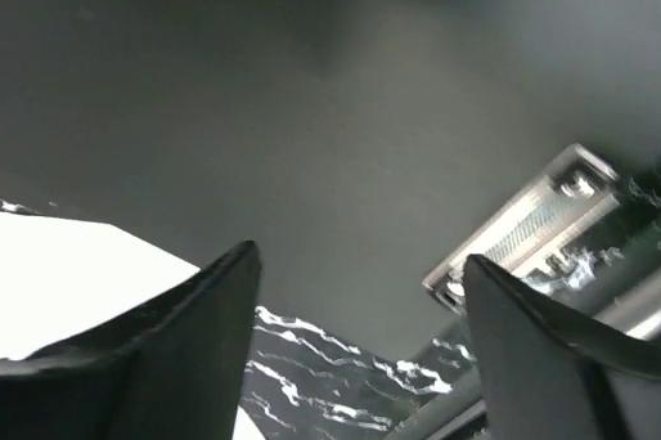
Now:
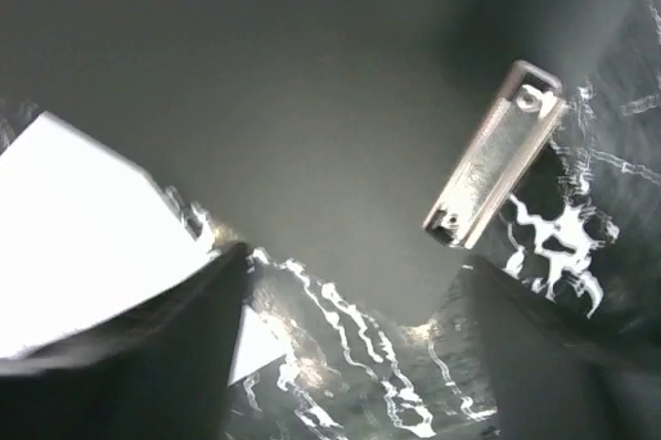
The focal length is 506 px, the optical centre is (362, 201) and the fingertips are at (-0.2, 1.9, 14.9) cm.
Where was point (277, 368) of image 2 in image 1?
[280, 392]
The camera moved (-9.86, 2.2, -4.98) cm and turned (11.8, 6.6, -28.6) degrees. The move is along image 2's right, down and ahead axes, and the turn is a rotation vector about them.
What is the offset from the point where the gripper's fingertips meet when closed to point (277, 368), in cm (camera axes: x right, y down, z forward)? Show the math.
Match in image 1: (280, 392)
Lens distortion: small
Without the rotation = (280, 392) rotated by (-11.8, -6.6, 28.6) degrees = (88, 439)
Parallax in x = 88 - 277 = -189 px
Pixels from centre = 88 - 362 = -274 px
Depth = (focal length * move right - pixels from centre * move ahead) / parallax = (506 * (-9.86) - (-274) * (-4.98)) / (-189) = (-4989.16 - 1364.52) / (-189) = -6353.68 / (-189) = 33.6 cm
Right of the camera = (x - centre x) * depth / focal length = (277 - 362) * 33.6 / 506 = -5.6 cm
Down from the camera = (y - centre y) * depth / focal length = (368 - 201) * 33.6 / 506 = 11.1 cm
Offset = (right, down, depth) - fingertips = (-5.6, 11.1, 33.6) - (-0.2, 1.9, 14.9) = (-5.4, 9.2, 18.7) cm
Between the fingers? no
